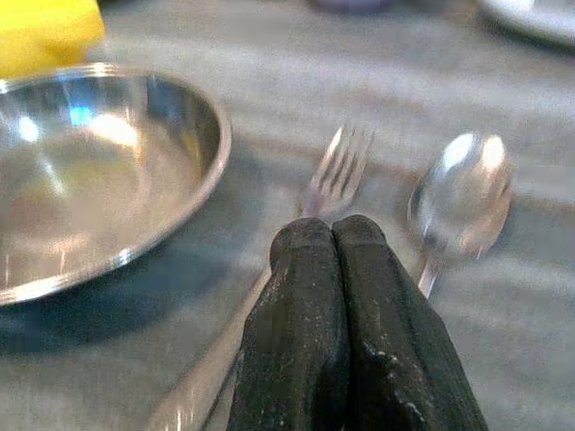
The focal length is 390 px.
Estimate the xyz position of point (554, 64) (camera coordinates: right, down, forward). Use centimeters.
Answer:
(19.6, -11.1, 28.5)

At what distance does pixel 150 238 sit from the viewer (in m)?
0.13

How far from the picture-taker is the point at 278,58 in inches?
11.22

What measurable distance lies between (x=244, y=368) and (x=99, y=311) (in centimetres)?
10.8

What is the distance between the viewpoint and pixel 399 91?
25.6 centimetres

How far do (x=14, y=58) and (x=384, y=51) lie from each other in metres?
0.24

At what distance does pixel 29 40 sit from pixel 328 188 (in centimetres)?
18.3

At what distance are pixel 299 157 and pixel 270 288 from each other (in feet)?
0.47

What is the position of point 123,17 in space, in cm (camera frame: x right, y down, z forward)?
(-14.3, -17.1, 33.4)

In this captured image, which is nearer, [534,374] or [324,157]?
[534,374]

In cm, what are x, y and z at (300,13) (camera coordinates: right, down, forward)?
(1.1, -17.9, 34.3)

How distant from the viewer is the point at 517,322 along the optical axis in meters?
0.14

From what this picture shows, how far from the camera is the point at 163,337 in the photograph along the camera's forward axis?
13.9 centimetres

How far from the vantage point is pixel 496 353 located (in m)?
0.14

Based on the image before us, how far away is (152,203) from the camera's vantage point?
0.580 ft

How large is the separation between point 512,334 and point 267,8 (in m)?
0.33

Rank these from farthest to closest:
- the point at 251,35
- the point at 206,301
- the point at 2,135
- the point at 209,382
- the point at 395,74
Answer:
the point at 251,35
the point at 395,74
the point at 2,135
the point at 206,301
the point at 209,382

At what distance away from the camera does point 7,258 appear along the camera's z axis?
6.38 inches

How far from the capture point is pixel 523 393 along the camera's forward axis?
0.418 ft

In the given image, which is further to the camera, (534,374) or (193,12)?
(193,12)

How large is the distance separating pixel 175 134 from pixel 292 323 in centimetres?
15.7

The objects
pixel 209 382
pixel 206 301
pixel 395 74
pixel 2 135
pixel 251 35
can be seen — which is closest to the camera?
pixel 209 382

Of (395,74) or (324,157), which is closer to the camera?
(324,157)
